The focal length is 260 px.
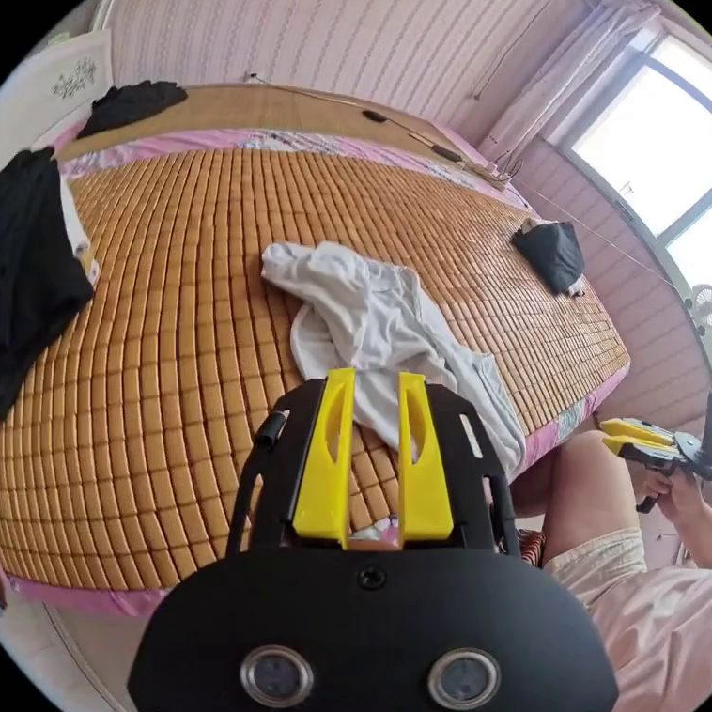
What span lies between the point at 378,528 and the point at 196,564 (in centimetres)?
18.6

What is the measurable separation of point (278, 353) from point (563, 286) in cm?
79.7

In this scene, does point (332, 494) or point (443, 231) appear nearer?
point (332, 494)

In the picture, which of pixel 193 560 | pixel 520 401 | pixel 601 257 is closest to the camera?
pixel 193 560

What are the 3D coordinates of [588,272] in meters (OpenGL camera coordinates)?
(1.392, 0.533, -1.167)

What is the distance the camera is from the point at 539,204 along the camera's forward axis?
134.3 cm

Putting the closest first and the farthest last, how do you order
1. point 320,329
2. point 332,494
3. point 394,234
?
1. point 332,494
2. point 320,329
3. point 394,234

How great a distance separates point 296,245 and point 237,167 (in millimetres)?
294

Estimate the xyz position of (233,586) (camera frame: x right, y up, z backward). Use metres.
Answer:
(-0.028, -0.049, -0.040)

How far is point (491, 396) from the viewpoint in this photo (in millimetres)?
368

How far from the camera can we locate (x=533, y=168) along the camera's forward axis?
1294 mm

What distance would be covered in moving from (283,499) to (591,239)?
1915 mm

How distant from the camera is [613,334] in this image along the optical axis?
0.725m

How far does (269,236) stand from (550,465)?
0.666 m

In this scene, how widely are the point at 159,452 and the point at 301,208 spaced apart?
0.432 metres

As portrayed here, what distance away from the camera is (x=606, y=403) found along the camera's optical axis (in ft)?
3.877

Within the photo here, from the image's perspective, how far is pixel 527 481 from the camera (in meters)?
0.455

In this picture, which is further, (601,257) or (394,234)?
(601,257)

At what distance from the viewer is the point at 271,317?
315 mm

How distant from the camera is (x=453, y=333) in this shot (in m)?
0.402

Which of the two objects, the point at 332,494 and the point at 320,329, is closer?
the point at 332,494

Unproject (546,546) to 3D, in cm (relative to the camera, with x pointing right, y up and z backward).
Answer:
(30.4, -30.9, -28.7)

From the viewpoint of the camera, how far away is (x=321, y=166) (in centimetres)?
54.3
